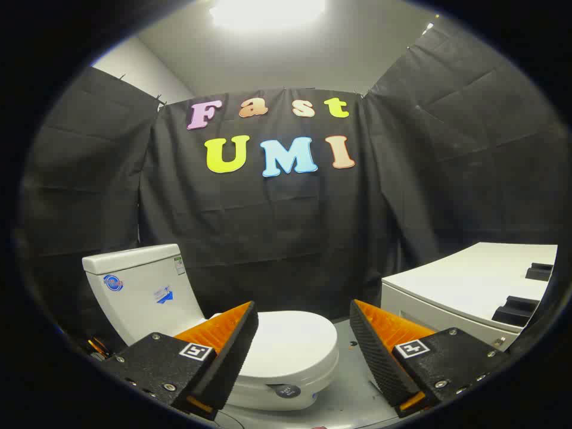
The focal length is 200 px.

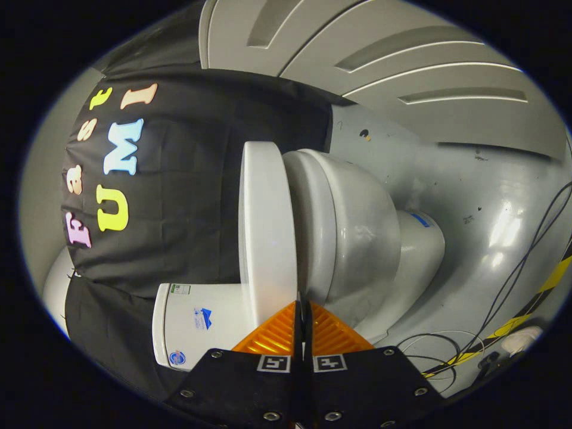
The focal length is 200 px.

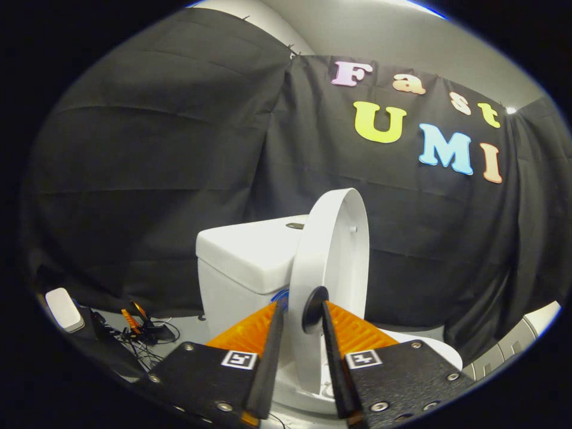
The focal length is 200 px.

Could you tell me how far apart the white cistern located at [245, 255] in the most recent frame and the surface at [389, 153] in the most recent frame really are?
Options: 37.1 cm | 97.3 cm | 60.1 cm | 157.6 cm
97.3 cm
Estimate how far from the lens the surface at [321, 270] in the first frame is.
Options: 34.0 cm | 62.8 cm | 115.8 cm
115.8 cm
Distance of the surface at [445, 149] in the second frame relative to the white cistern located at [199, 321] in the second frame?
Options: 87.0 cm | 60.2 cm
87.0 cm
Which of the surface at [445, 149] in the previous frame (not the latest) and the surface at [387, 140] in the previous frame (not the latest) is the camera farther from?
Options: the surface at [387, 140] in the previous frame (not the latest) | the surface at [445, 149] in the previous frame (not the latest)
the surface at [387, 140] in the previous frame (not the latest)
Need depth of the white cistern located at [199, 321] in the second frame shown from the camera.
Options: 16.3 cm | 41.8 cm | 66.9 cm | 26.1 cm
41.8 cm
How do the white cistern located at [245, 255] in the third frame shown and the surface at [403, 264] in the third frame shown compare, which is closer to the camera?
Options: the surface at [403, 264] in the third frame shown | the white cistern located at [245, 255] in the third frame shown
the white cistern located at [245, 255] in the third frame shown
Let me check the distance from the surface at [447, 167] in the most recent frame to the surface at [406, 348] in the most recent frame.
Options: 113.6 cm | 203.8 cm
113.6 cm
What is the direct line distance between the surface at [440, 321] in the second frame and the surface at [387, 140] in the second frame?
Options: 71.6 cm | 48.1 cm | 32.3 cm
71.6 cm
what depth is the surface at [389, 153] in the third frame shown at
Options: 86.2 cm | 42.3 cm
86.2 cm
